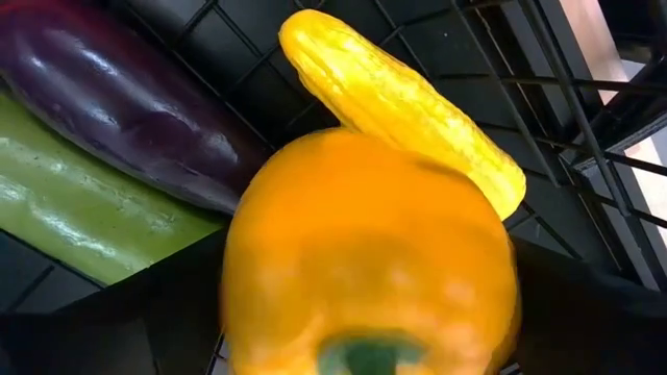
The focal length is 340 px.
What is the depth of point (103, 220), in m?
0.127
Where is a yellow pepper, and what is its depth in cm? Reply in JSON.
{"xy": [366, 250], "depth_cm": 6.9}
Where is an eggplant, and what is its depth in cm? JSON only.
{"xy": [115, 104], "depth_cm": 11.2}
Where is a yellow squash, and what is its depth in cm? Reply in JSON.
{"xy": [406, 93], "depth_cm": 12.5}
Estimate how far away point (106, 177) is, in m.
0.126
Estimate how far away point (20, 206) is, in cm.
12.0
